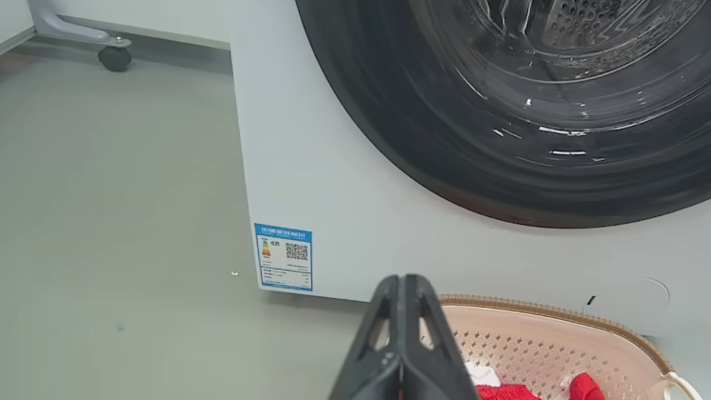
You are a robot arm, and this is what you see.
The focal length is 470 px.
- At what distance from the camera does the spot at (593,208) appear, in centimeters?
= 44.3
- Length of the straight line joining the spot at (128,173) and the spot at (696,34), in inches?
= 33.3
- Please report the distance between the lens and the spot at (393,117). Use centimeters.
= 43.5
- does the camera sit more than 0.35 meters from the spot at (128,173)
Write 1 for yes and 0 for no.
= 1
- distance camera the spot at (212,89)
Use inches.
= 46.1
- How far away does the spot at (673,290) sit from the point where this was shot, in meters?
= 0.548
